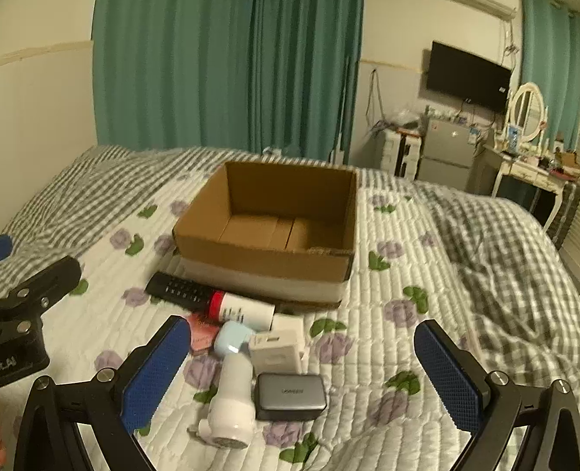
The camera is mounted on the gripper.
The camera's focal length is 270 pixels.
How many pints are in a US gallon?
Eight pints
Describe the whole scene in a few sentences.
An open brown box and several small items, including a dark grey case, white objects and a black, red and white cylinder, lie on a quilt with purple flowers and green leaves. Rumpled checked fabric surrounds the quilt, and black gripper jaws with blue pads reach in from the bottom of the view. Behind the bed are green curtains, a wall-mounted screen, a small fridge and a white dressing table with an oval mirror.
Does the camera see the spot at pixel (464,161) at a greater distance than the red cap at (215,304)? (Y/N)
Y
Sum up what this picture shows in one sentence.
A robot gripper is held over a bed where an open brown box sits behind a small group of assorted objects.
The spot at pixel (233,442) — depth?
171 mm
